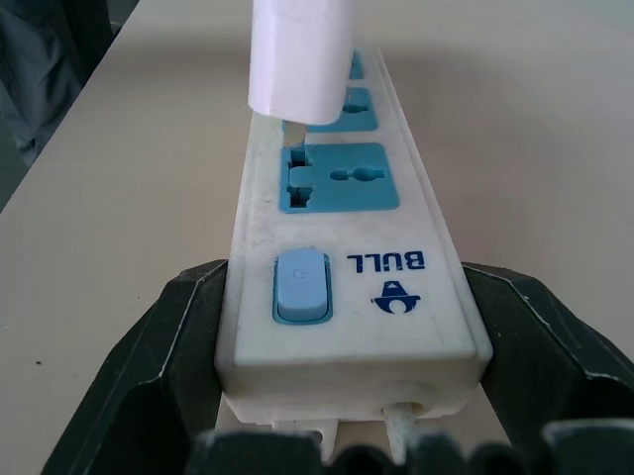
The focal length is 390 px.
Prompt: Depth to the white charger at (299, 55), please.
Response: I'd estimate 8.7 cm.

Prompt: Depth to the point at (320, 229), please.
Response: I'd estimate 9.5 cm.

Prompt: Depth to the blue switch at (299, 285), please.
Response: I'd estimate 8.0 cm.

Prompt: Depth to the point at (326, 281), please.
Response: I'd estimate 8.3 cm.

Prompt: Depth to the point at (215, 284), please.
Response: I'd estimate 8.2 cm.

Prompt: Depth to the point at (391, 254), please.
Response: I'd estimate 8.9 cm.

